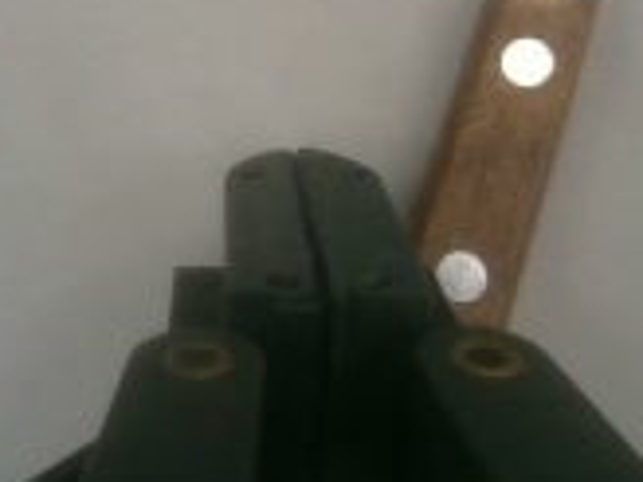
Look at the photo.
Relative to the camera, point (617, 135) sits at a depth of 117mm.
The distance between the lens and point (468, 72) is 116mm.
The camera sees point (637, 350) at a depth of 114mm.
Comparing how far point (562, 295) and point (554, 397) are from the camera, the farther is point (562, 295).
From the lens, point (99, 331) is about 114mm away.
The real-world distance between point (99, 331) and point (468, 72) is approximately 61mm.
